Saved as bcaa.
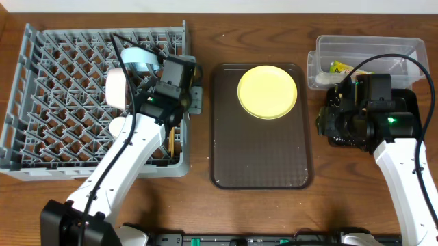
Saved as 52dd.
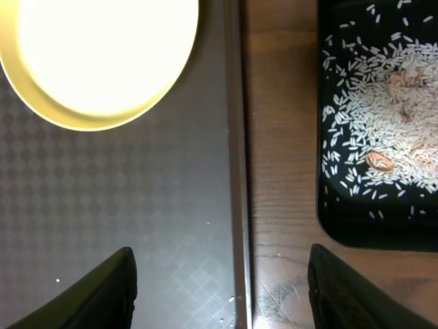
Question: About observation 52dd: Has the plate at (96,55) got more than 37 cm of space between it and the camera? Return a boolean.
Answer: False

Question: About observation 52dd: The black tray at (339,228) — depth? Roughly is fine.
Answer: Approximately 23 cm.

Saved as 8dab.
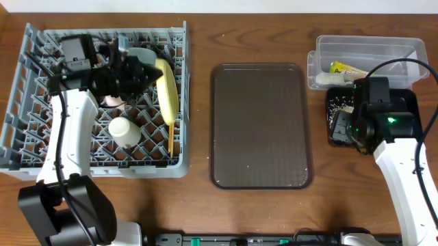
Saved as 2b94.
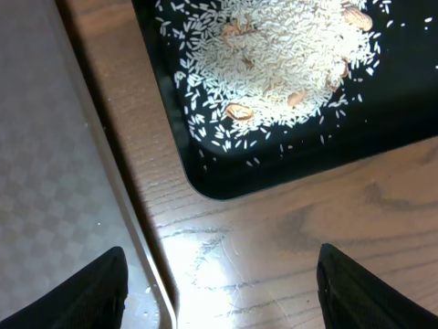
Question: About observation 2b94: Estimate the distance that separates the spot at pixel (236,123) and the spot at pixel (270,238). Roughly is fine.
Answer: Close to 10 cm.

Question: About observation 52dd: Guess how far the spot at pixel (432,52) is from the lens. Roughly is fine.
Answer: I'd estimate 21 cm.

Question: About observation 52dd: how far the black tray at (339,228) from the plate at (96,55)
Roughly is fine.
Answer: It's about 25 cm.

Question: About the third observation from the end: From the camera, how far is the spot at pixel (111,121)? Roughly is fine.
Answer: Its depth is about 25 cm.

